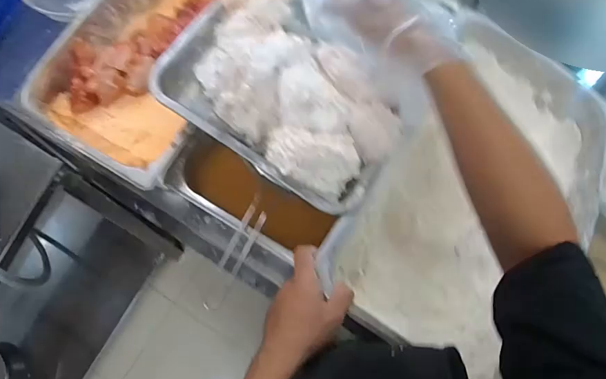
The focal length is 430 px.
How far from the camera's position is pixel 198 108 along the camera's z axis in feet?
1.809

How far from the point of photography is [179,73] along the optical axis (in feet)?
1.782

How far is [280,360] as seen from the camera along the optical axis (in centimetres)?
42.6

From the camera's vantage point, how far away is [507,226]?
0.352m

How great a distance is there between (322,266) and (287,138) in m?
0.155

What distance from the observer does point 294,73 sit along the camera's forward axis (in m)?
0.511

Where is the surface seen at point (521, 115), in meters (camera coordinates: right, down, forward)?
(0.406, -0.142, 0.693)

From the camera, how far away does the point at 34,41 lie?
80.8cm

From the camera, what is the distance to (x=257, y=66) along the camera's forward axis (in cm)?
48.5

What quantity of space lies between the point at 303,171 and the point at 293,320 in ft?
0.567

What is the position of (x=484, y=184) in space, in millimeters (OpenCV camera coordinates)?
(167, -9, 364)

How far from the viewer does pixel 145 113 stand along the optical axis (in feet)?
2.207

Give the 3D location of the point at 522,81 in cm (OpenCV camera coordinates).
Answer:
(40.5, -19.9, 67.6)

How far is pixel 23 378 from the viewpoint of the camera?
1.179 m
